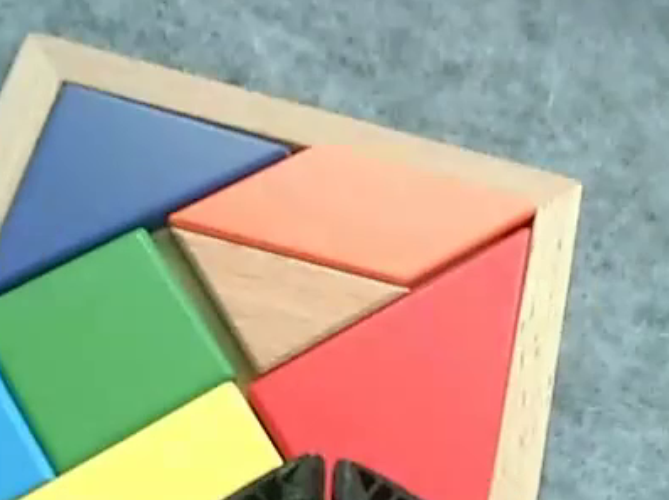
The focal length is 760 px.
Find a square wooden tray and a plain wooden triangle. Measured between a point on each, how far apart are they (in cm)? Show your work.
Square wooden tray: pixel (553, 332), depth ≈ 15.6 cm
Plain wooden triangle: pixel (275, 300), depth ≈ 14.8 cm
Offset in the image plane ≈ 5.7 cm
Depth offset = 15.6 - 14.8 = 0.8 cm
Straight-line distance = sqrt(offset in the image plane^2 + depth offset^2) = sqrt(5.7^2 + 0.8^2) = 5.8 cm
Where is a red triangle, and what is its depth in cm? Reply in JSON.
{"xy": [422, 384], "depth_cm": 14.9}
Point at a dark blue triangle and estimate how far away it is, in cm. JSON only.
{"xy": [98, 165], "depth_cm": 15.1}
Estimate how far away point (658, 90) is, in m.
0.190
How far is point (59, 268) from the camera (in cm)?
14.4
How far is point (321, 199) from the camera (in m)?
0.157
